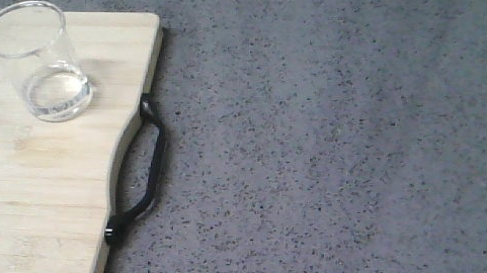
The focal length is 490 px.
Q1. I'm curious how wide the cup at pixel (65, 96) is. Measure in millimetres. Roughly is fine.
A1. 43 mm.

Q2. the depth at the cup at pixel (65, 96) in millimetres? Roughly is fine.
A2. 323 mm.

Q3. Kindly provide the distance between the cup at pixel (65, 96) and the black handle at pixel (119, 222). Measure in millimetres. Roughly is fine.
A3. 97 mm.

